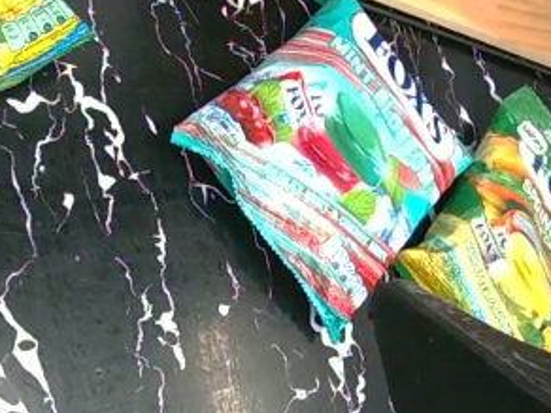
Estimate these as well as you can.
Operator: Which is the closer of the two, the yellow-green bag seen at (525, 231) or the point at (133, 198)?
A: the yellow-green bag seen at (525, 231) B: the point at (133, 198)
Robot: B: the point at (133, 198)
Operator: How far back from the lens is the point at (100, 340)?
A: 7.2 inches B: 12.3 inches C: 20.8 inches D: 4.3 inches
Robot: B: 12.3 inches
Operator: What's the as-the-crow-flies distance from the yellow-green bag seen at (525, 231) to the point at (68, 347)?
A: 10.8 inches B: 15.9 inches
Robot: A: 10.8 inches
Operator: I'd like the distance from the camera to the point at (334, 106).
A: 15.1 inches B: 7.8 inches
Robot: A: 15.1 inches
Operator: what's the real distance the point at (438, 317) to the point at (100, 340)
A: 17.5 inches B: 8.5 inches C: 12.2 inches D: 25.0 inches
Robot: B: 8.5 inches
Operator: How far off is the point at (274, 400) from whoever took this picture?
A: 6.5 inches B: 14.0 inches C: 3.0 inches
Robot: B: 14.0 inches
